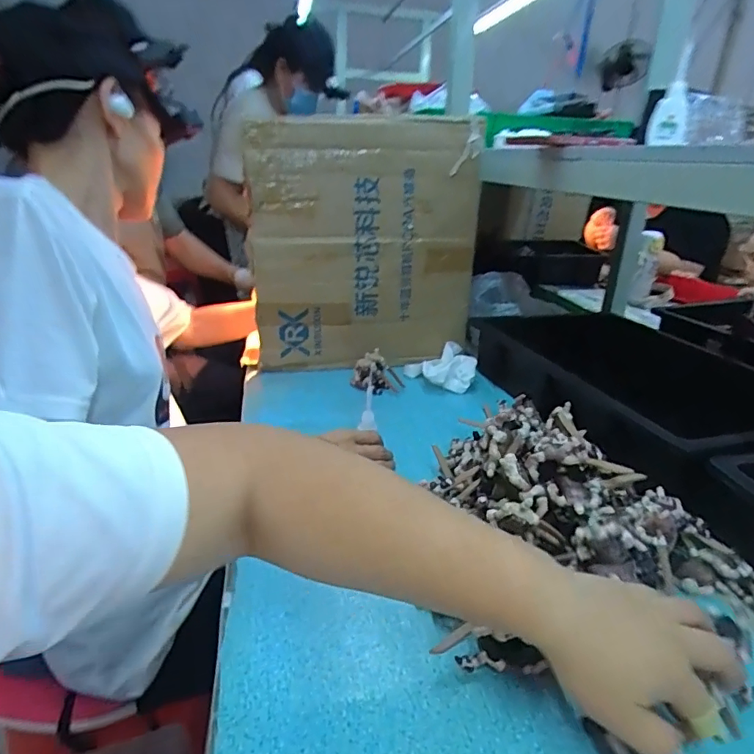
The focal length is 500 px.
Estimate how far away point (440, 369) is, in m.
0.838
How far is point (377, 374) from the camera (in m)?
0.800
